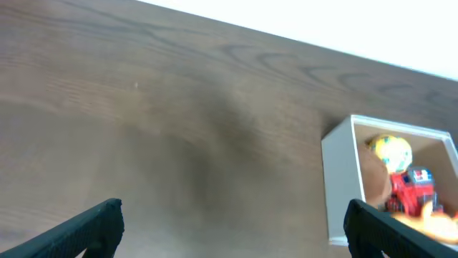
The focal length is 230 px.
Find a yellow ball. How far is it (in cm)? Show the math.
Location: (390, 147)
Edges: (381, 135), (406, 168)
Span in pixels = sqrt((406 - 381)^2 + (168 - 135)^2) = 41 px
True span: about 6.6 cm
Distance = focal length * true span / span in pixels = 230 * 6.6 / 41 = 37.0 cm
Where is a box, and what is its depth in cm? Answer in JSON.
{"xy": [431, 142], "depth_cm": 40.8}
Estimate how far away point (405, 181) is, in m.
0.393
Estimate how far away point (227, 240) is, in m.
0.359
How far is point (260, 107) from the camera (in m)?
0.487
